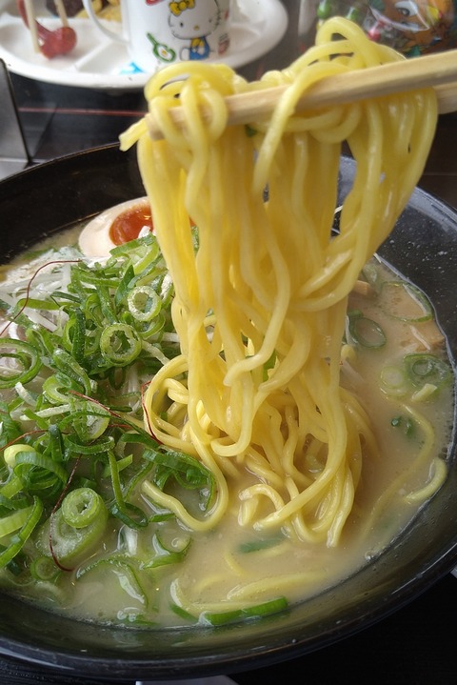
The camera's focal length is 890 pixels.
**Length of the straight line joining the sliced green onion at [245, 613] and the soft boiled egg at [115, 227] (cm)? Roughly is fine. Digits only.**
20

